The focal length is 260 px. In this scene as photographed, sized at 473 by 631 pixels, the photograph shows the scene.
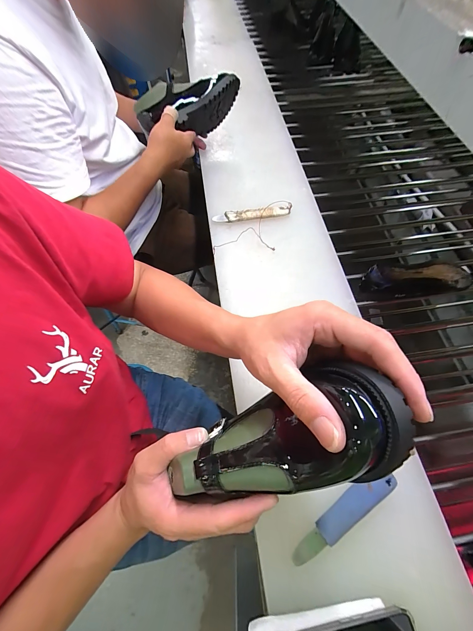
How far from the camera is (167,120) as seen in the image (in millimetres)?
486

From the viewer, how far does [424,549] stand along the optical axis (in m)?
0.32

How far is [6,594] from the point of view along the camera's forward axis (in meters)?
0.23

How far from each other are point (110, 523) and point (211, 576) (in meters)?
0.86

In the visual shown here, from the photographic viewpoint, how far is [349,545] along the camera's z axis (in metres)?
0.32

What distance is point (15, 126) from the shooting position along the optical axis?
1.075 ft

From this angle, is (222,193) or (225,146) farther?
(225,146)

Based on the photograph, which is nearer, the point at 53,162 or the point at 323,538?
the point at 323,538

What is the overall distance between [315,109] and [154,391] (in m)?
1.06

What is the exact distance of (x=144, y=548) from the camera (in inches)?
16.52

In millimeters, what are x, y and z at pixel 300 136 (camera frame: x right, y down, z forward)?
(191, -532, 768)

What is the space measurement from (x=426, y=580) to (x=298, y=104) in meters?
1.19

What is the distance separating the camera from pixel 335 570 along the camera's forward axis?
308 millimetres

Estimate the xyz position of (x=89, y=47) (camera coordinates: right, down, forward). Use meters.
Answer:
(-0.281, -0.511, 0.493)

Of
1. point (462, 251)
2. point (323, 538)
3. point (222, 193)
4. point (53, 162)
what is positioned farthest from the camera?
point (462, 251)

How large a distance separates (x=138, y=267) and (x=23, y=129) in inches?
8.66

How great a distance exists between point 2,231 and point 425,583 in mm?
561

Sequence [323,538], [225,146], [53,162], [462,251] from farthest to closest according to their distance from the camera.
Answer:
[462,251]
[225,146]
[53,162]
[323,538]

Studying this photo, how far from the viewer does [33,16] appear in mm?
342

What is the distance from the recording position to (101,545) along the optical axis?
10.24 inches

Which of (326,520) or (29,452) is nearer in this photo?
(29,452)

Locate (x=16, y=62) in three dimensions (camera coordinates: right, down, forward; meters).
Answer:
(-0.261, -0.299, 0.305)

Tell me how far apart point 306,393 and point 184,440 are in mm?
144
